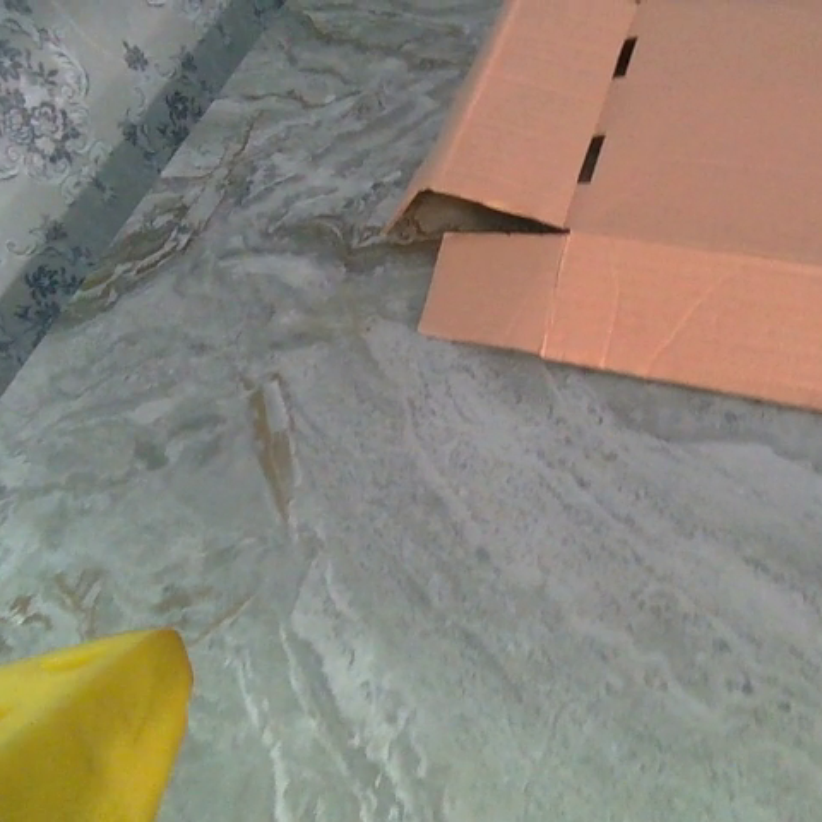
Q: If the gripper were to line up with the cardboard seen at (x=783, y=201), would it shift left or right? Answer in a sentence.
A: Compared with the jaws, the cardboard seen at (x=783, y=201) is off to the right.
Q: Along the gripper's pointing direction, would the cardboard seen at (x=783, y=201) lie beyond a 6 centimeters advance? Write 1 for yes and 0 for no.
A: 1
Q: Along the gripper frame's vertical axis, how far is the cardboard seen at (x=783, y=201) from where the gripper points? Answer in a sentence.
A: The up/down offset of the cardboard seen at (x=783, y=201) from the tool axis, in the end effector's frame, is 4.4 centimeters up.
